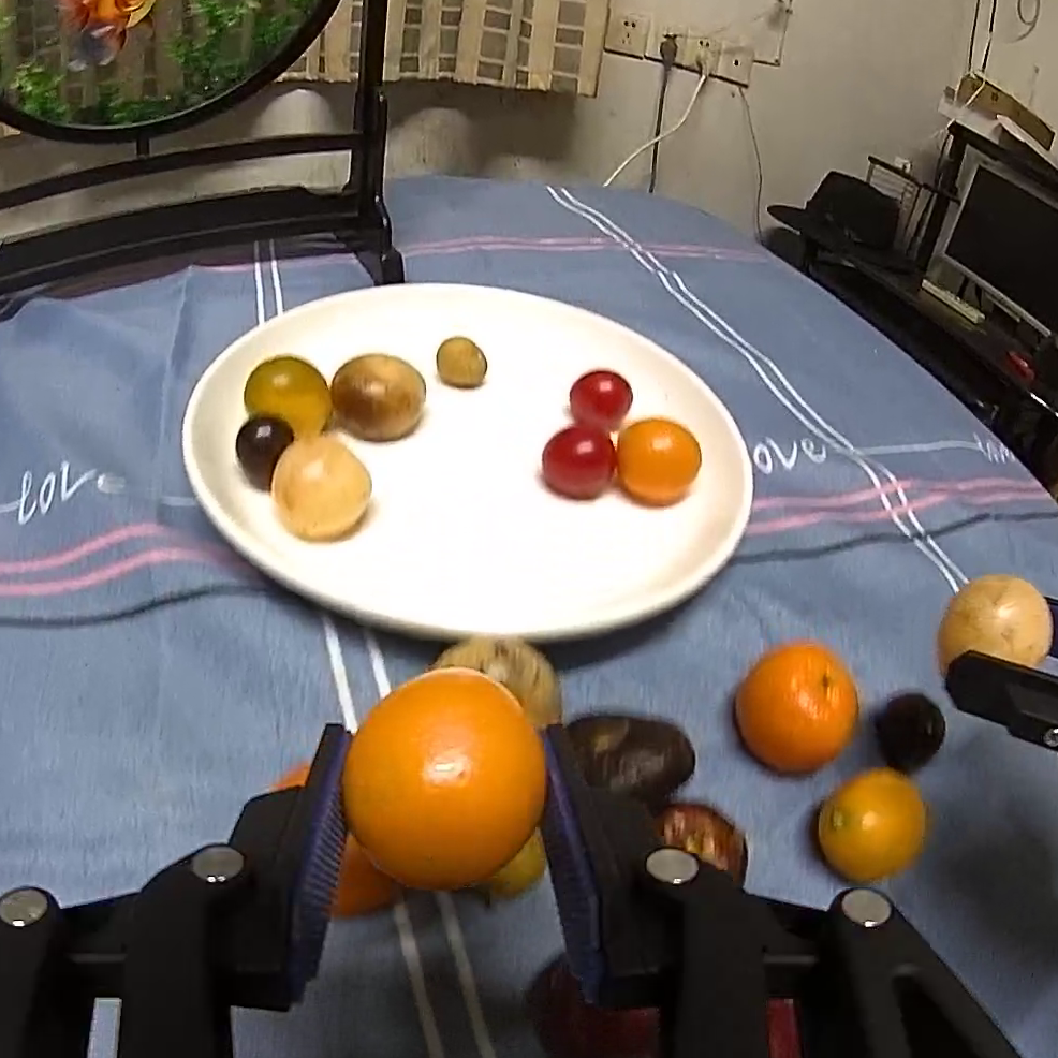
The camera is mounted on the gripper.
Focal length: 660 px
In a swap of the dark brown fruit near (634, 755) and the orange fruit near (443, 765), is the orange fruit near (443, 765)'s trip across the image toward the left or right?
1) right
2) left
1
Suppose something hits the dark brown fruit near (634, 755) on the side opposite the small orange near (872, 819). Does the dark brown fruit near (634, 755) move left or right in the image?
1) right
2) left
1
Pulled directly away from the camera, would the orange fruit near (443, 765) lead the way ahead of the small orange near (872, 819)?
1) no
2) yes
1
